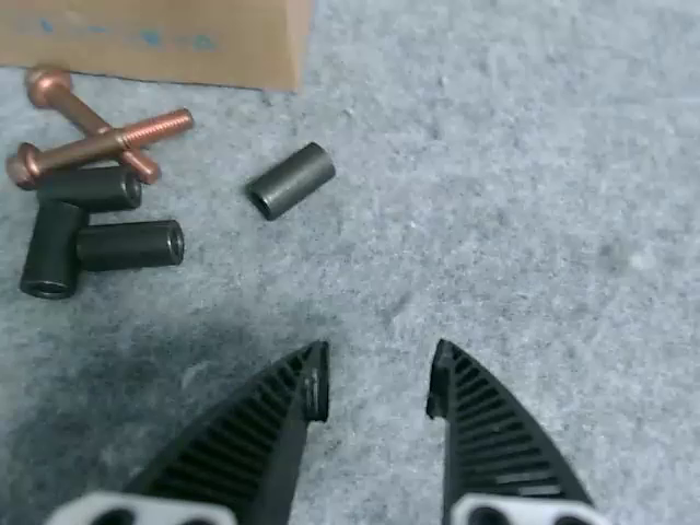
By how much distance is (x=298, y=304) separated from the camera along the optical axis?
183 mm

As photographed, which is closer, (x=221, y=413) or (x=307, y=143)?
(x=221, y=413)

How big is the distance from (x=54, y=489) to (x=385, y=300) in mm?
124

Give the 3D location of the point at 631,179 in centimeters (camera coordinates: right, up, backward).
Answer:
(11.3, 3.5, -20.9)

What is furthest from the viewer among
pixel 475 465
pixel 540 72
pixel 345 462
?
pixel 540 72

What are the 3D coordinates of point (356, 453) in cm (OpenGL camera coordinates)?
(-0.2, -6.3, -16.5)

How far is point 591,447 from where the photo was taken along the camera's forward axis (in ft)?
0.552

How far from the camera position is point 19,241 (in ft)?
0.618

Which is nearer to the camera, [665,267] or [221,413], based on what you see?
[221,413]

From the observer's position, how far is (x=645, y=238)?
0.652ft

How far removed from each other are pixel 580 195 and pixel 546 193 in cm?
1.4

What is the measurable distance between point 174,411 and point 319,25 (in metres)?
0.180

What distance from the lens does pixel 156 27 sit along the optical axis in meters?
0.206

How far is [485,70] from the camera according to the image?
0.746ft

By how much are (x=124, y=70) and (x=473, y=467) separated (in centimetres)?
22.8

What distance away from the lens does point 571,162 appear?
211 mm

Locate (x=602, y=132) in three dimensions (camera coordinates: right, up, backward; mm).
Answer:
(105, 57, -217)

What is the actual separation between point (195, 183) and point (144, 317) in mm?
58

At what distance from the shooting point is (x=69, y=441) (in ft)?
0.530

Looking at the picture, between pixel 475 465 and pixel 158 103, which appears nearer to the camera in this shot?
pixel 475 465

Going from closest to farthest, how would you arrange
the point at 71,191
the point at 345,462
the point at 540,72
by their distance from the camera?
the point at 345,462
the point at 71,191
the point at 540,72

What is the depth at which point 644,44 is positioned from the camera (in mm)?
237

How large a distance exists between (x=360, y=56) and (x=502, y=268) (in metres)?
0.117
